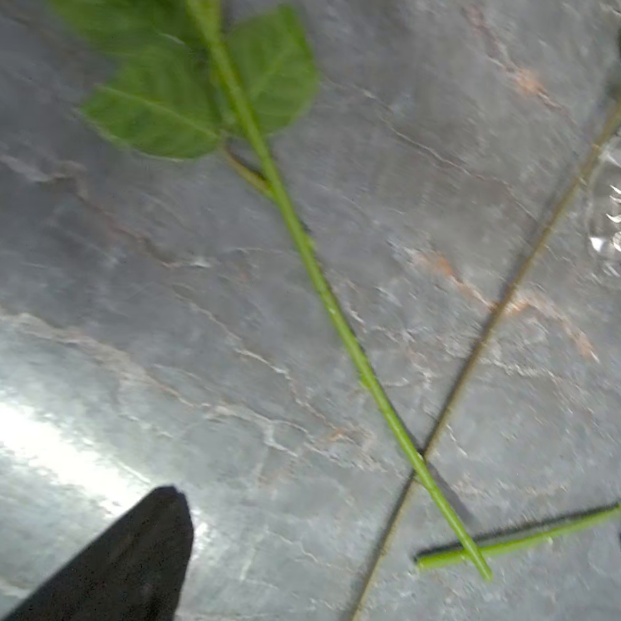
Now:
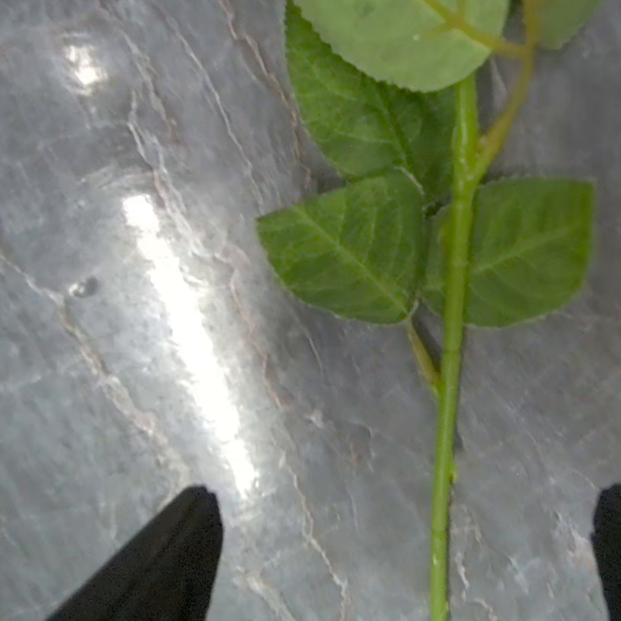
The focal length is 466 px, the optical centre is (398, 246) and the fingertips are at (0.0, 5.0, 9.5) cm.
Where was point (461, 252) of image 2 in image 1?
[234, 85]
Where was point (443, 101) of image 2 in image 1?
out of view
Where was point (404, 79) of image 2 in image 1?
out of view
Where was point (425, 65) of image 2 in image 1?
out of view
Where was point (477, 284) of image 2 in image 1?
[257, 105]
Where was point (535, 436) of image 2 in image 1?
[350, 197]
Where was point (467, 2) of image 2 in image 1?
out of view
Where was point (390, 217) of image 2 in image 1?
[173, 70]
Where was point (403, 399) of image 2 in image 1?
[254, 216]
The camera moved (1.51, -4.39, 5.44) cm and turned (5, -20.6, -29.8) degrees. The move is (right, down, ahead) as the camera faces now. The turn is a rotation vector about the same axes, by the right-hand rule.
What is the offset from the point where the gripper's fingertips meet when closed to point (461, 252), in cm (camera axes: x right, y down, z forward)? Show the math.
Match in image 1: (234, 85)
Lens distortion: small, but non-square pixels can throw off triangulation
Estimated depth ≈ 10.9 cm
Right of the camera = (x − centre x) × depth ÷ focal length = (461 − 398) × 10.9 ÷ 466 = 1.5 cm
Down from the camera = (y − centre y) × depth ÷ focal length = (252 − 246) × 10.9 ÷ 466 = 0.1 cm
Offset = (right, down, depth) − fingertips = (1.5, 0.1, 10.9) − (0.0, 5.0, 9.5) = (1.5, -4.9, 1.4) cm
If I closed now, would that point be between the fingertips? no
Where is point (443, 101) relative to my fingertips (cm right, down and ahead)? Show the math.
Match in image 1: out of view, so can't triangulate
Estimated depth ≈ 10.2 cm
Right of the camera ≈ 1.0 cm
Down from the camera ≈ -3.0 cm
Offset = (right, down, depth) − fingertips = (1.0, -3.0, 10.2) − (0.0, 5.0, 9.5) = (1.0, -8.0, 0.7) cm
If I closed now, would that point be between the fingertips? no
